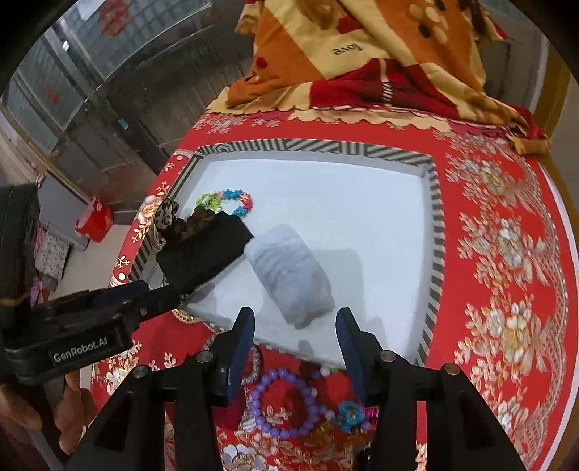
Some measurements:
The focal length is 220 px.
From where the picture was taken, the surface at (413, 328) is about 0.167 m away.
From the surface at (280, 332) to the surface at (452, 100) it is 0.459 m.
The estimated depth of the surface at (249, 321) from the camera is 0.109 m.
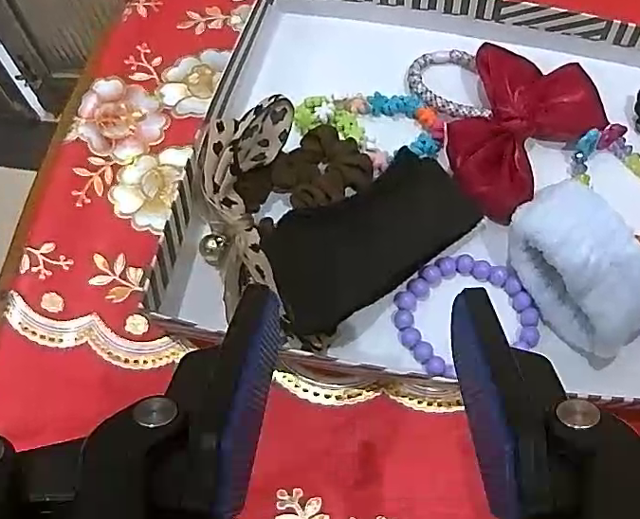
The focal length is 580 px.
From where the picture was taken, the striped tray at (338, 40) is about 0.350 m away.
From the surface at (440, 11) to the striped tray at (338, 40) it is 0.067 m.
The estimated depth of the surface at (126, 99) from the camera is 0.339 m.
